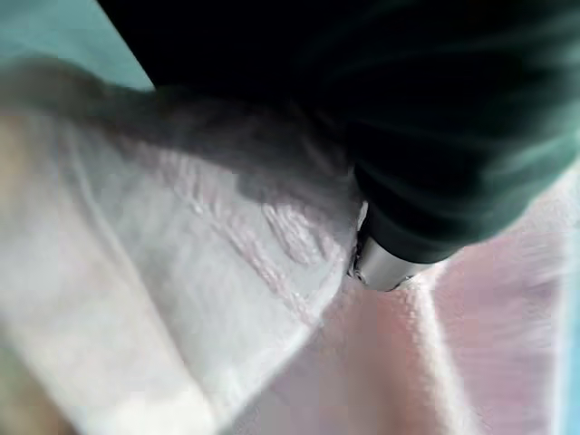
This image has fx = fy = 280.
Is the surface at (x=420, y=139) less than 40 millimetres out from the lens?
No
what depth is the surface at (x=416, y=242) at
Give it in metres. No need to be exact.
0.08 metres
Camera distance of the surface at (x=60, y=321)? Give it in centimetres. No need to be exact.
11 centimetres
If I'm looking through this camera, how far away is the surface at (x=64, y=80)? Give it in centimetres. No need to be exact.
13 centimetres
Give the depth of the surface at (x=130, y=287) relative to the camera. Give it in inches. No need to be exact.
5 inches
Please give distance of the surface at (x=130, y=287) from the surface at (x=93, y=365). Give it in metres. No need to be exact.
0.03 metres
